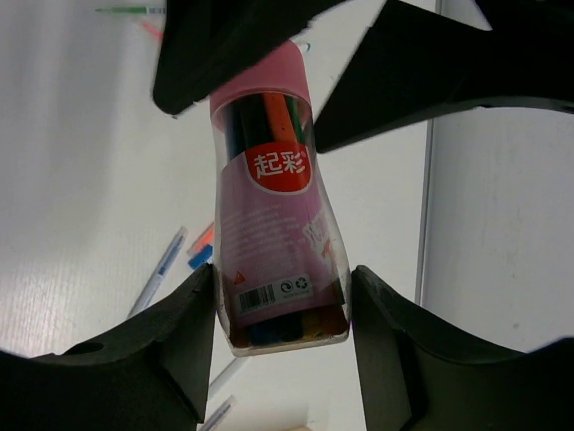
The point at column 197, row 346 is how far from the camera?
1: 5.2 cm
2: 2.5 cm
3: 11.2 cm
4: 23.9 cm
3
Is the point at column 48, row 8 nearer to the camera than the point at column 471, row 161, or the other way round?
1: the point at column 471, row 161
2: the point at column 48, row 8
2
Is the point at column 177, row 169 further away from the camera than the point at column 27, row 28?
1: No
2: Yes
2
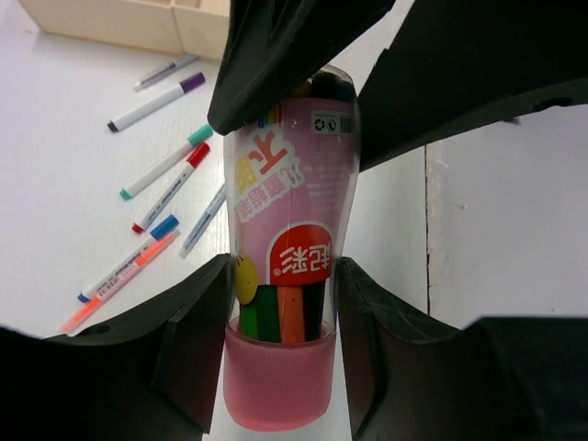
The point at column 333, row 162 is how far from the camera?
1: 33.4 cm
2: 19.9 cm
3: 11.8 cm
3
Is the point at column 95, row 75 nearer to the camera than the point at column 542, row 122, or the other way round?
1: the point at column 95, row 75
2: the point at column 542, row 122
1
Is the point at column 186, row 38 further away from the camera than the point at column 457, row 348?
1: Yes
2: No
1
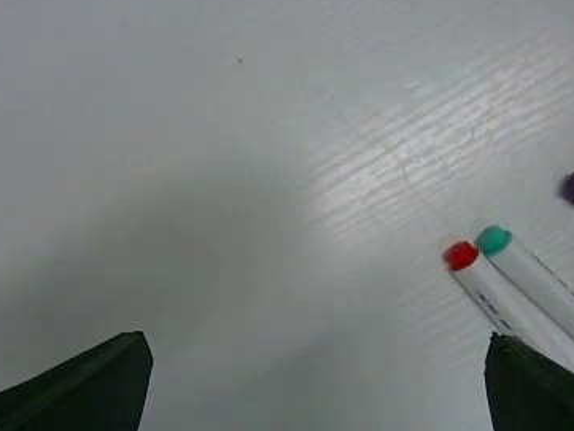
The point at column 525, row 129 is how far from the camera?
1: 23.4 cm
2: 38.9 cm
1
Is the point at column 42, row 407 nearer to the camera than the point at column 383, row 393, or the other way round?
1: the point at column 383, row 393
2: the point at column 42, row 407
2
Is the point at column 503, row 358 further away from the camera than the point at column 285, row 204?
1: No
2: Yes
1
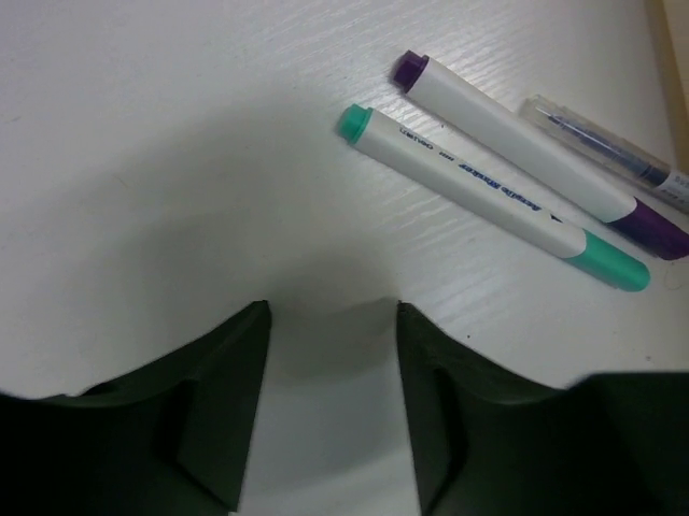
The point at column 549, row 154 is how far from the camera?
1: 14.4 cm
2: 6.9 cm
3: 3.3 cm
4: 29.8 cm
1
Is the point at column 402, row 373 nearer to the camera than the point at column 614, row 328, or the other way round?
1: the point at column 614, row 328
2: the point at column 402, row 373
2
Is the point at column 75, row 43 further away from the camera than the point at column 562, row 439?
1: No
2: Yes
2
